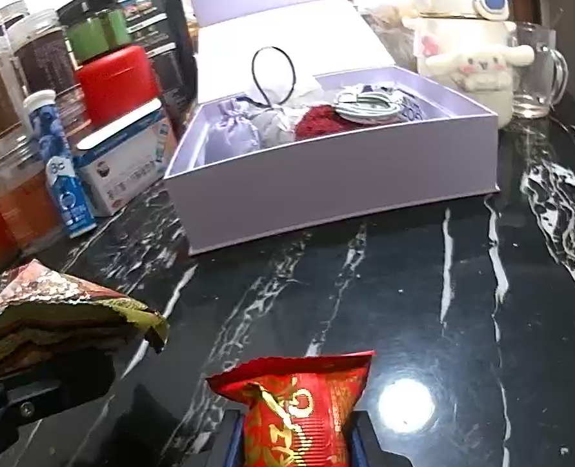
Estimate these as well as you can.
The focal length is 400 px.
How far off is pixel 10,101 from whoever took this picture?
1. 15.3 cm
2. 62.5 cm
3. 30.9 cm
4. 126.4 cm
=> 3
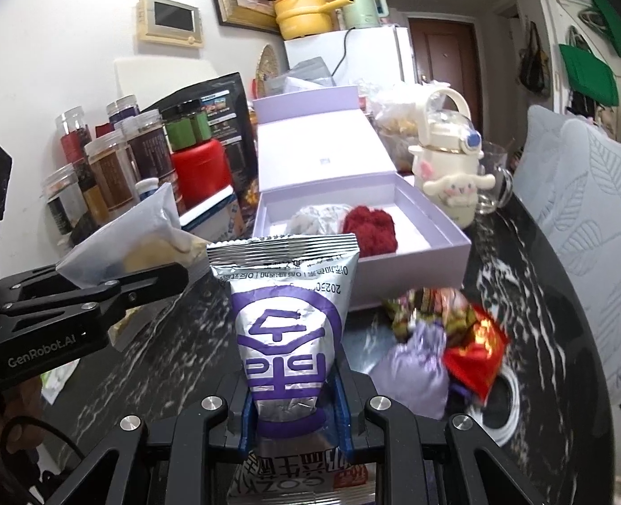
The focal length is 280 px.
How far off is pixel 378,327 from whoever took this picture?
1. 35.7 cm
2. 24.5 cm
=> 2
